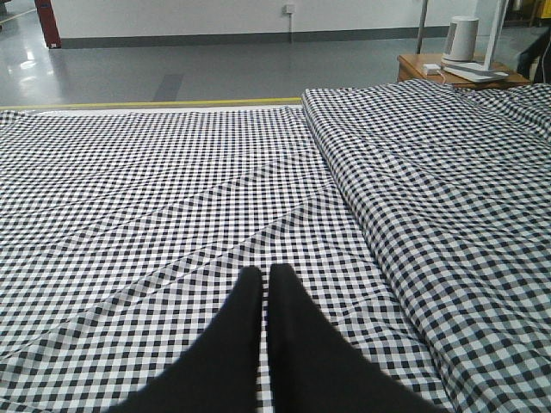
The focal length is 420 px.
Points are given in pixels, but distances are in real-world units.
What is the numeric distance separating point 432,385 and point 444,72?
4.973 feet

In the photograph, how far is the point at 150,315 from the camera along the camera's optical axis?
679mm

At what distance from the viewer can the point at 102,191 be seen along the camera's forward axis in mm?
1035

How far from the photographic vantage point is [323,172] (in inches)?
42.11

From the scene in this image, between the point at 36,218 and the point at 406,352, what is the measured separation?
2.621ft

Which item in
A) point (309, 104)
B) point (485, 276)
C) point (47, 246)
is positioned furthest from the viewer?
point (309, 104)

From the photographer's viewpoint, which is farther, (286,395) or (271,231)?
(271,231)

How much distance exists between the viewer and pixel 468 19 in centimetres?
179.8

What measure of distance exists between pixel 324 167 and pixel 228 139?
1.093ft

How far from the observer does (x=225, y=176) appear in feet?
3.53

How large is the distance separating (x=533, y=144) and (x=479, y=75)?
847 mm

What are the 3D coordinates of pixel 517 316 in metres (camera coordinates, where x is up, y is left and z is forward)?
(-0.163, -0.324, 0.552)

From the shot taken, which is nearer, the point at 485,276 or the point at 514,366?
the point at 514,366

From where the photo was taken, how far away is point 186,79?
11.942 ft

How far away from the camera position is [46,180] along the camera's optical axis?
1.09 m

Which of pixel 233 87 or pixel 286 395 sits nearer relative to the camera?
pixel 286 395

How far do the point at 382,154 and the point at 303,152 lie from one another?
258 millimetres

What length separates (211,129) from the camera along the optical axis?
135.1 centimetres

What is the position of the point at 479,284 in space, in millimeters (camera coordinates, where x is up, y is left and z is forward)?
(-134, -300, 604)

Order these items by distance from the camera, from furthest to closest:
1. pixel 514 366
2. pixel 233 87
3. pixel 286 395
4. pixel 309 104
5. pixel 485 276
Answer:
pixel 233 87
pixel 309 104
pixel 485 276
pixel 514 366
pixel 286 395

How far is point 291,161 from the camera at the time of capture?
1135 millimetres

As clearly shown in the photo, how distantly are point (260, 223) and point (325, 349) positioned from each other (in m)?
0.82

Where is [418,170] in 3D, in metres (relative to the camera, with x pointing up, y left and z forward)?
(0.040, -0.322, 0.898)
